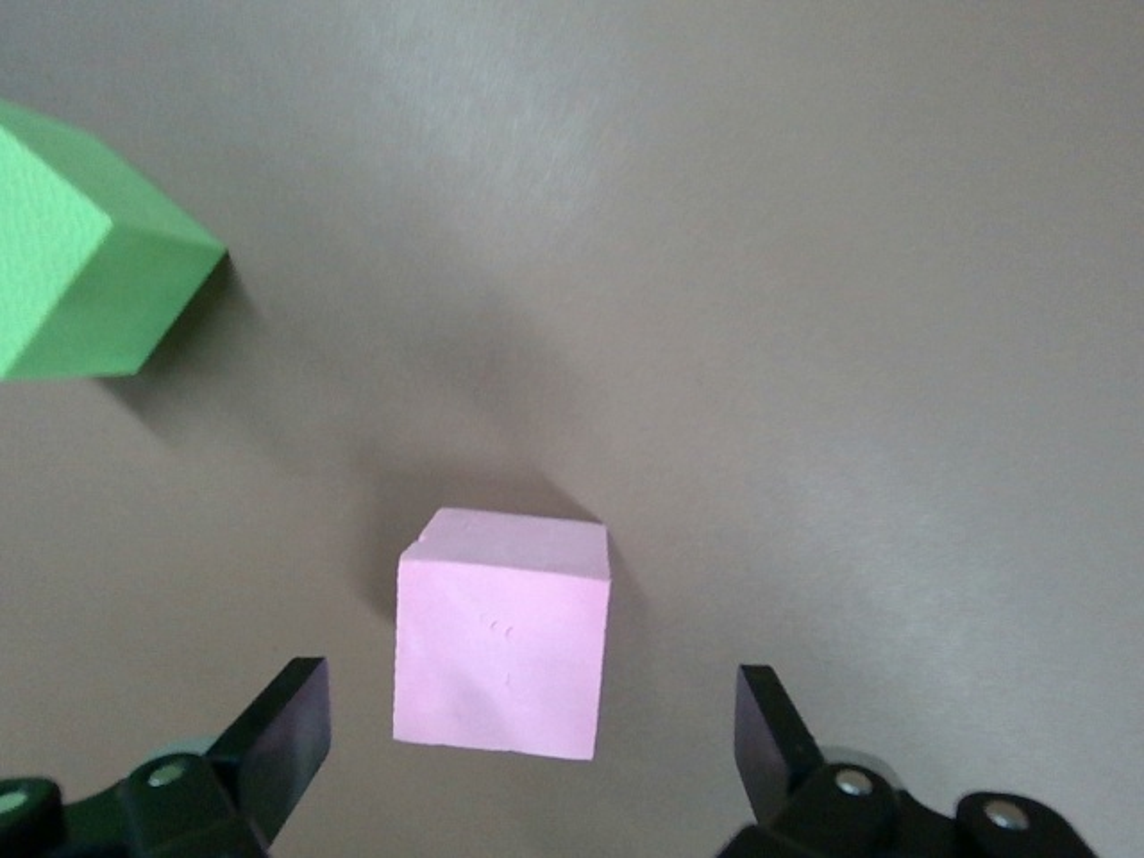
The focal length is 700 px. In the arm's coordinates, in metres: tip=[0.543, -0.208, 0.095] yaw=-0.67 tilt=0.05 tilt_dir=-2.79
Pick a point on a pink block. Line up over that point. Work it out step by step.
Pink block: at (503, 594)
Going straight down, the gripper lands at: (546, 628)
Offset right in the image: about -0.012 m
Offset up in the image: about 0.011 m
Image right, in the arm's axes = (cos(yaw), sin(yaw)) = (cos(-0.67), sin(-0.67)) = (0.784, -0.621)
Image up, in the arm's axes = (-sin(yaw), cos(yaw)) = (0.621, 0.784)
Move = offset right * image right + offset up * image up = -0.012 * (0.784, -0.621) + 0.011 * (0.621, 0.784) = (-0.003, 0.016) m
Goal = tip + move = (0.543, -0.208) + (-0.003, 0.016) = (0.540, -0.192) m
Length of the move = sqrt((-0.003)^2 + 0.016^2) = 0.016 m
Lined up before moving (within 0.02 m)? 0.016 < 0.02, so yes
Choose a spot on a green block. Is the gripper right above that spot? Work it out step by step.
Green block: at (104, 260)
Going straight down, the gripper lands at: (546, 628)
Offset right in the image: about -0.129 m
Offset up in the image: about 0.111 m
Image right, in the arm's axes = (cos(yaw), sin(yaw)) = (cos(-0.67), sin(-0.67)) = (0.784, -0.621)
Image up, in the arm's axes = (-sin(yaw), cos(yaw)) = (0.621, 0.784)
Move = offset right * image right + offset up * image up = -0.129 * (0.784, -0.621) + 0.111 * (0.621, 0.784) = (-0.032, 0.167) m
Goal = tip + move = (0.543, -0.208) + (-0.032, 0.167) = (0.511, -0.041) m
Length of the move = sqrt((-0.032)^2 + 0.167^2) = 0.170 m
Lined up (within 0.02 m)? 0.170 >= 0.02, so no
